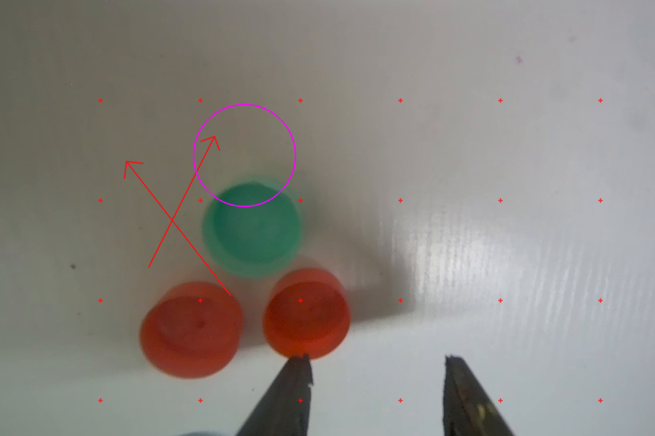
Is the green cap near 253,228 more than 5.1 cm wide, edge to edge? No.
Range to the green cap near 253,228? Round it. 10 cm.
